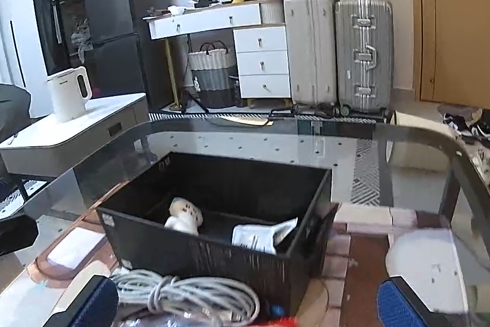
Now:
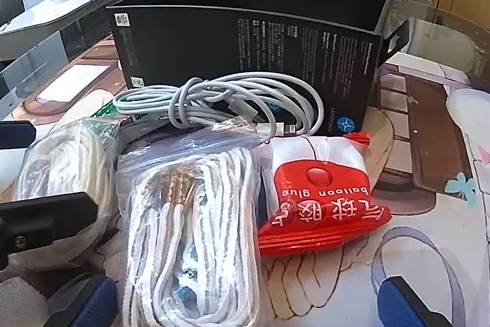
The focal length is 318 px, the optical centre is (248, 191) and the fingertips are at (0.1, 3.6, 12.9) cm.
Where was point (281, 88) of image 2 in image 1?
[227, 292]
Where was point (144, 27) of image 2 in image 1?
[125, 227]
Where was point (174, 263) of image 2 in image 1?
out of view
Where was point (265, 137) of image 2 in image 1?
[215, 326]
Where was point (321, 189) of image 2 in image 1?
out of view
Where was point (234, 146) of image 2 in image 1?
out of view
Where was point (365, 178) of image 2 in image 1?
out of view
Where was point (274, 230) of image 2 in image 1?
out of view
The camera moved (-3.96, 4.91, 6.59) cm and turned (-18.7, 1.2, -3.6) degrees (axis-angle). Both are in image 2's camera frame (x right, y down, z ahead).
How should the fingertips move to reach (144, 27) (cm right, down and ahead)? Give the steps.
Match in image 1: (125, 227)
Lens distortion: too large to triangulate
Estimated depth ≈ 17.4 cm
Right of the camera ≈ -6.6 cm
Down from the camera ≈ -10.4 cm
Offset = (right, down, depth) - fingertips = (-6.6, -10.4, 17.4) - (0.1, 3.6, 12.9) = (-6.7, -14.0, 4.5) cm
Would the fingertips close on that exact spot? no
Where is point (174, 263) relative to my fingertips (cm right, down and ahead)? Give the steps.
Match in image 1: out of view, so can't triangulate
Estimated depth ≈ 11.1 cm
Right of the camera = (x - centre x) × depth / focal length = (174 - 248) × 11.1 / 318 = -2.6 cm
Down from the camera = (y - centre y) × depth / focal length = (263 - 191) × 11.1 / 318 = 2.5 cm
Offset = (right, down, depth) - fingertips = (-2.6, 2.5, 11.1) - (0.1, 3.6, 12.9) = (-2.7, -1.1, -1.8) cm
Would the fingertips close on that exact spot? maybe
